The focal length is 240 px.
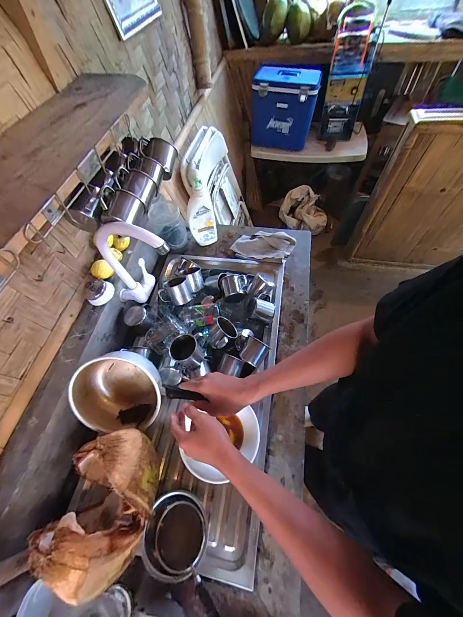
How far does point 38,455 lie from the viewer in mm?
486

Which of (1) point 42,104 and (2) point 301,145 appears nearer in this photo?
(1) point 42,104

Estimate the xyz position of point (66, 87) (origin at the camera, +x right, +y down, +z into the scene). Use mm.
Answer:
(-397, -531, 581)

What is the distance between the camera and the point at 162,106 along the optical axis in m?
0.986

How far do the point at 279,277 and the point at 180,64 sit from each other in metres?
1.107

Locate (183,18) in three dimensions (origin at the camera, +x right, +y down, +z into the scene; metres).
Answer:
(-0.214, -1.288, 1.073)

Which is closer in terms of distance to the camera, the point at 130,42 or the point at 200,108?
the point at 130,42

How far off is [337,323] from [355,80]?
56.78 inches

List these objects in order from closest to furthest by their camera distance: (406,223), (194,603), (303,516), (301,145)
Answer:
(303,516)
(194,603)
(406,223)
(301,145)

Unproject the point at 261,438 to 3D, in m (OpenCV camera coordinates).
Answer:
(0.065, 0.285, 0.528)

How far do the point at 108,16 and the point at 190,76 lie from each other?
60.7cm

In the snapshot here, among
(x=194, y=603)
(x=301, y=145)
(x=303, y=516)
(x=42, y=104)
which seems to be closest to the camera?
(x=303, y=516)

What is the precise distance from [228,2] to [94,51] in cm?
144.6

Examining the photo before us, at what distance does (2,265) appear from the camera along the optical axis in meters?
0.307

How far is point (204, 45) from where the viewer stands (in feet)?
4.159

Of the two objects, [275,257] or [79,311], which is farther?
[275,257]

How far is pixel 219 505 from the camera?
1.707ft

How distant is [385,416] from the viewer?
18.22 inches

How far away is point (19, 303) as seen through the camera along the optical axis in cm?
51.2

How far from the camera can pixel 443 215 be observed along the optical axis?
1365 mm

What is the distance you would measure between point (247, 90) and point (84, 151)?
153.4 cm

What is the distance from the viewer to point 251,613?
1.391 ft

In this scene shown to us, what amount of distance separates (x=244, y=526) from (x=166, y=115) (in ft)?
4.578
